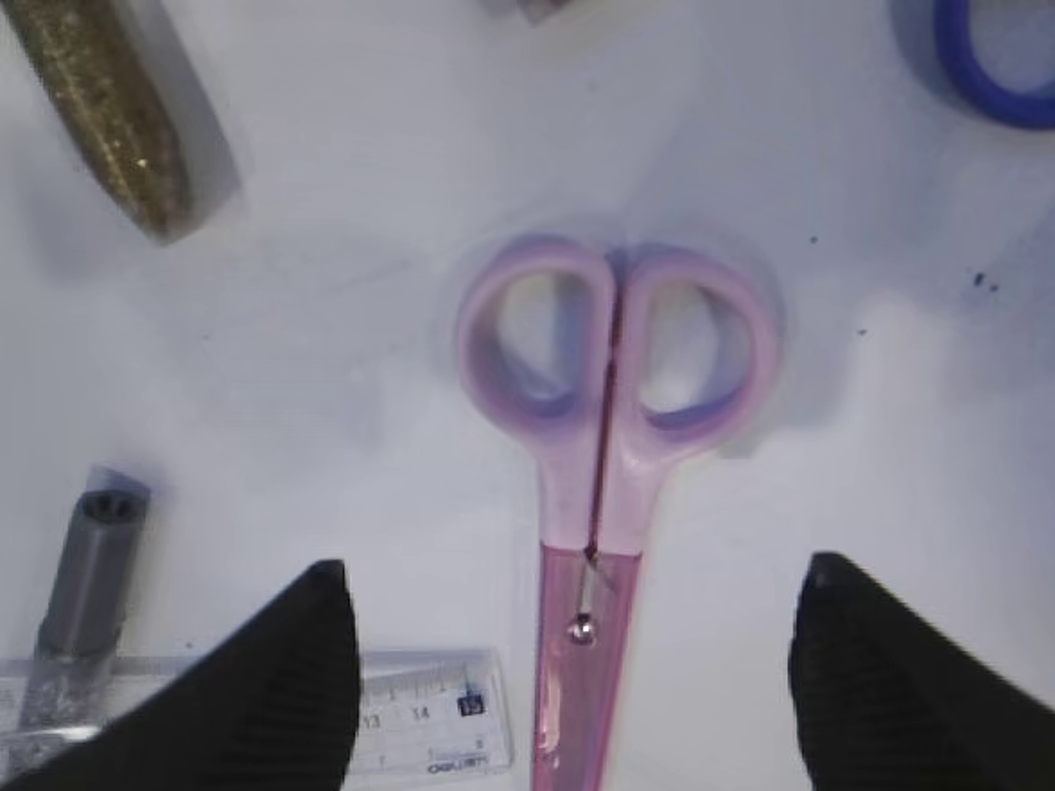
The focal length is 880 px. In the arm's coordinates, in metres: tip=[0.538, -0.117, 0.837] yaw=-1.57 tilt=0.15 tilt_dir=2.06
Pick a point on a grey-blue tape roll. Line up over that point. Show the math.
Grey-blue tape roll: pixel (1041, 61)
Spot straight below the gripper: (592, 452)
Offset right in the picture ≈ 0.061 m
Offset up in the picture ≈ 0.062 m
Picture right, in the arm's axes = (cos(yaw), sin(yaw)) = (cos(-1.57), sin(-1.57)) = (0.001, -1.000)
Picture up, in the arm's axes = (-sin(yaw), cos(yaw)) = (1.000, 0.001)
Move = offset right × picture right + offset up × picture up = 0.061 × (0.001, -1.000) + 0.062 × (1.000, 0.001) = (0.062, -0.061) m
New position = tip + move = (0.538, -0.117) + (0.062, -0.061) = (0.600, -0.178) m
Distance to move = √(0.062² + (-0.061)²) = 0.087 m
Lined up before the move (within 0.02 m)? 0.087 ≥ 0.02, so no
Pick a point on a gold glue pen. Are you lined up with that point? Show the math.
Gold glue pen: pixel (108, 108)
Spot straight below the gripper: (592, 452)
Offset right in the picture ≈ -0.072 m
Offset up in the picture ≈ 0.055 m
Picture right, in the arm's axes = (cos(yaw), sin(yaw)) = (cos(-1.57), sin(-1.57)) = (0.001, -1.000)
Picture up, in the arm's axes = (-sin(yaw), cos(yaw)) = (1.000, 0.001)
Move = offset right × picture right + offset up × picture up = -0.072 × (0.001, -1.000) + 0.055 × (1.000, 0.001) = (0.055, 0.072) m
New position = tip + move = (0.538, -0.117) + (0.055, 0.072) = (0.593, -0.045) m
Distance to move = √(0.055² + 0.072²) = 0.091 m
Lined up (within 0.02 m)? 0.091 ≥ 0.02, so no
